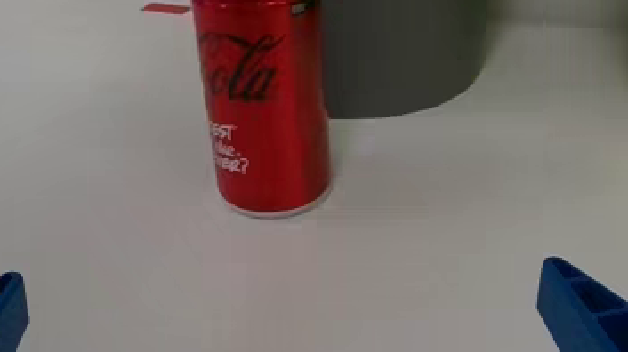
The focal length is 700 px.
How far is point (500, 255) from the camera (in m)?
0.27
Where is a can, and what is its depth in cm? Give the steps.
Location: (258, 32)
Edges: (205, 91), (320, 78)
Size in pixels = √((320 − 205)² + (91 − 78)²) = 116 px
True size ≈ 4.7 cm
Distance = focal length × true size ÷ size in pixels = 700 × 4.7 ÷ 116 = 28.4 cm
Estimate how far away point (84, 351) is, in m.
0.24
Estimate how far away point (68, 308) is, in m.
0.26
